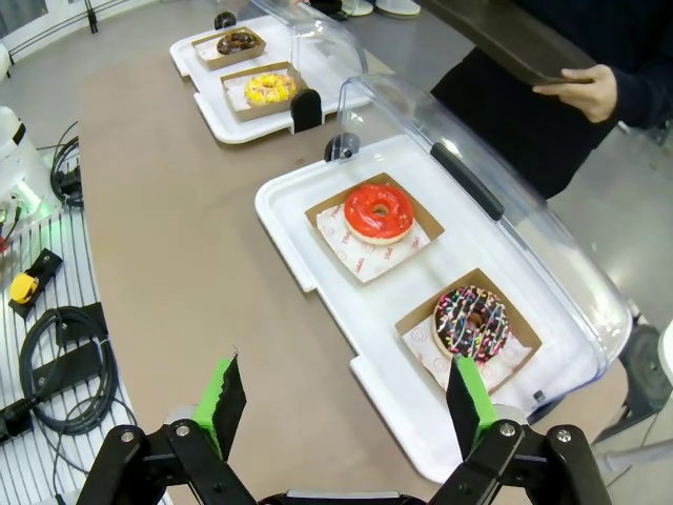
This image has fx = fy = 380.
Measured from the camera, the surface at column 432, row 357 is 42 cm away.
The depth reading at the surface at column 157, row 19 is 262 cm.
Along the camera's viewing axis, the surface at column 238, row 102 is 66 cm out.
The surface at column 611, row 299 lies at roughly 29 cm from the camera.
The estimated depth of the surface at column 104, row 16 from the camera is 274 cm.
